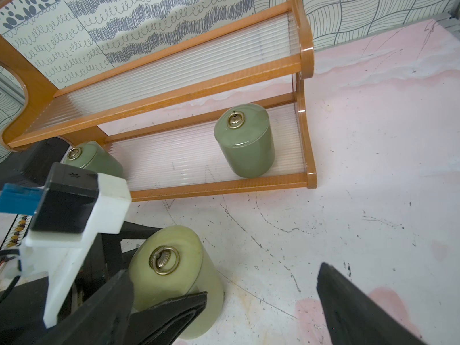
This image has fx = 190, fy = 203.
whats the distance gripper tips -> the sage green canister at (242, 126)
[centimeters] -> About 17.9 cm.
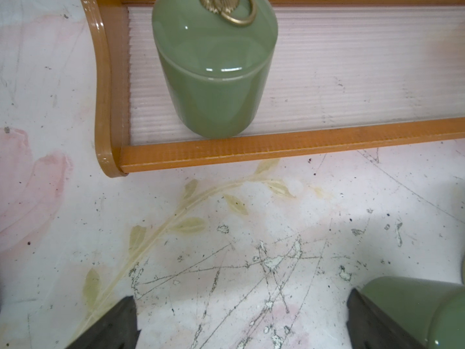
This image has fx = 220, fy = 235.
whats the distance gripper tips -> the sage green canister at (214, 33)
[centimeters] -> About 12.8 cm.
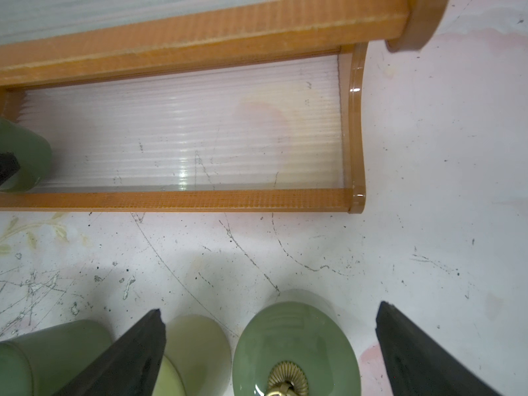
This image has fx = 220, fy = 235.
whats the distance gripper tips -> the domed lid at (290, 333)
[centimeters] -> About 5.6 cm.
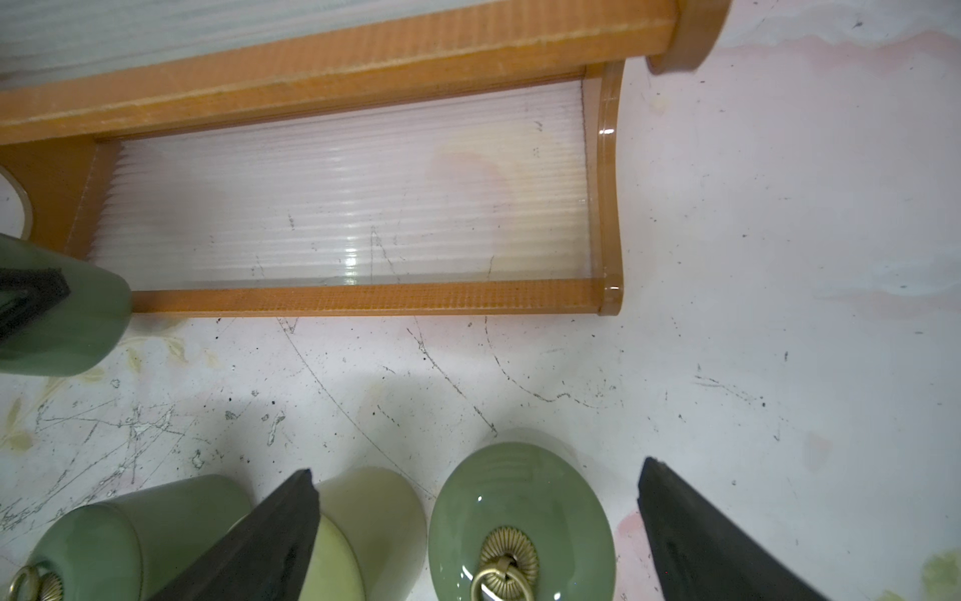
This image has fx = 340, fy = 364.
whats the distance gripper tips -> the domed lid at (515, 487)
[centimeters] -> About 6.1 cm.
